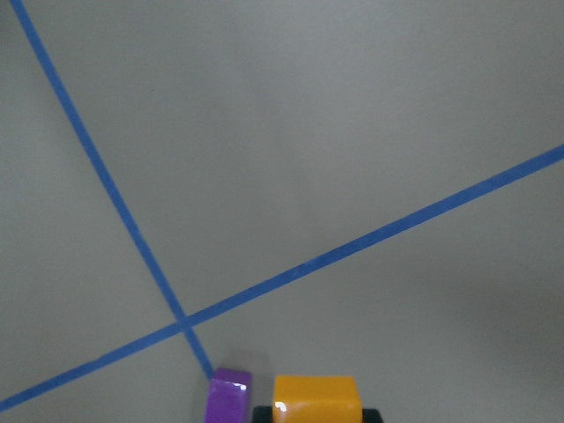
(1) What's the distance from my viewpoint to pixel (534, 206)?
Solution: Approx. 0.301 m
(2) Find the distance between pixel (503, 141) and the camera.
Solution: Approx. 0.300 m
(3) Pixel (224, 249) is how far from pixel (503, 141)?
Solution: Approx. 0.232 m
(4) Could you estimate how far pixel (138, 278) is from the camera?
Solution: Approx. 0.356 m
